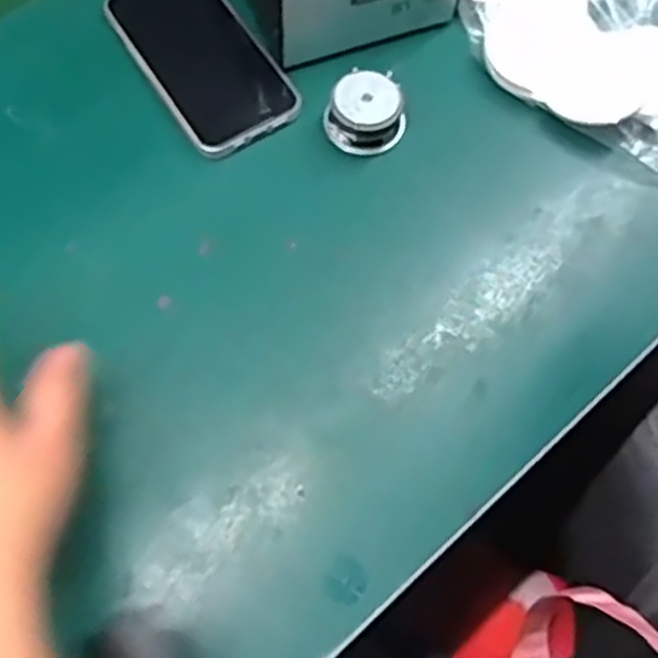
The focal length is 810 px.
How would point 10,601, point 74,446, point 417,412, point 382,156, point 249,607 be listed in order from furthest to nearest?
point 382,156
point 417,412
point 249,607
point 74,446
point 10,601

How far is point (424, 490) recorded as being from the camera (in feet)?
1.415

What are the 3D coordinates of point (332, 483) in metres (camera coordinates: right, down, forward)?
(0.001, 0.079, 0.429)

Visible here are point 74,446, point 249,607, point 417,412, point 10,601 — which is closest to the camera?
point 10,601

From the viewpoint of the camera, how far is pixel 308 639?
398 mm

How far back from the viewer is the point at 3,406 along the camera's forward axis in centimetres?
35.1

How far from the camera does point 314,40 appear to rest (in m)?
0.500

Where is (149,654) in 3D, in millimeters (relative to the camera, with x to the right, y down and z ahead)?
(-77, 137, 354)

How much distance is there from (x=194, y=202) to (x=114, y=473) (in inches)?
6.38

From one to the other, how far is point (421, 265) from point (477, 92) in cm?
13.2

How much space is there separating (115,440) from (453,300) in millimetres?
201

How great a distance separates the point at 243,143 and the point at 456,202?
0.136m

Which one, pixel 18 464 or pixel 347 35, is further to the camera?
pixel 347 35

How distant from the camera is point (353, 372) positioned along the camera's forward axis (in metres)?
0.450

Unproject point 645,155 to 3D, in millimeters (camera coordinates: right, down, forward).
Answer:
(193, -107, 501)

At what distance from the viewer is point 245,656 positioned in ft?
1.281

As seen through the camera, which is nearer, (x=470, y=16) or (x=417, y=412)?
(x=417, y=412)

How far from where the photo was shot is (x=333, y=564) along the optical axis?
1.361 ft

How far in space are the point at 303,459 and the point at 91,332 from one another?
0.432ft

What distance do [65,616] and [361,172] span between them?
11.47 inches

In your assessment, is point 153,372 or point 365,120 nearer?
point 153,372

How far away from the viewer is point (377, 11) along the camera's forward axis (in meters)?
0.500

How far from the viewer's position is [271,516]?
0.421 meters
